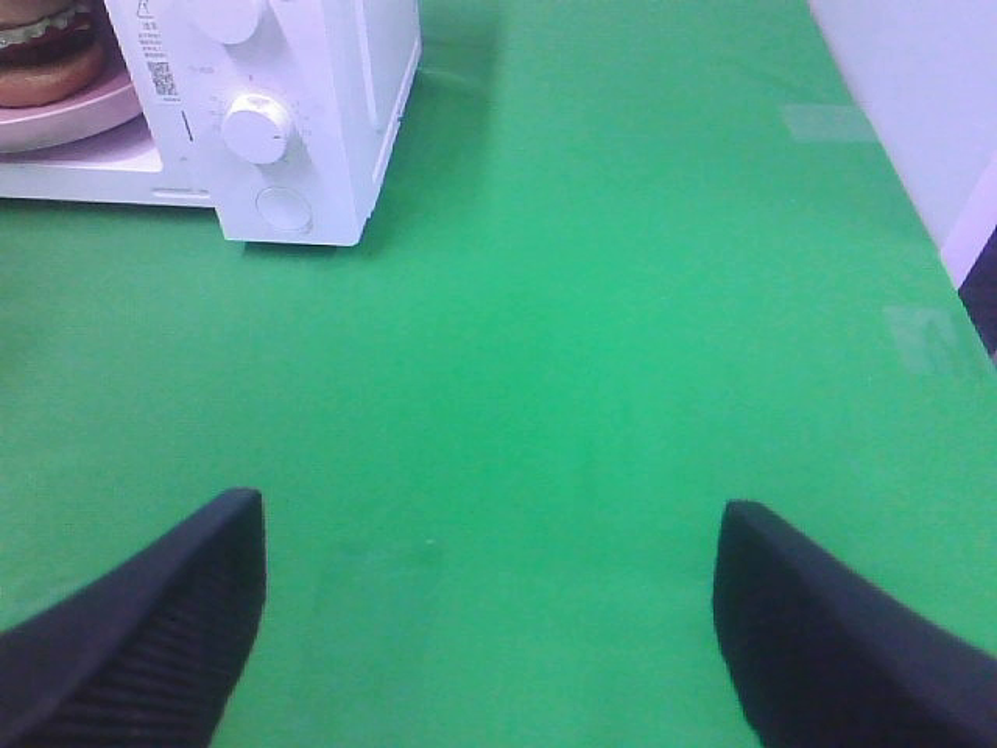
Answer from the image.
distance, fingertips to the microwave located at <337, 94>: 38 cm
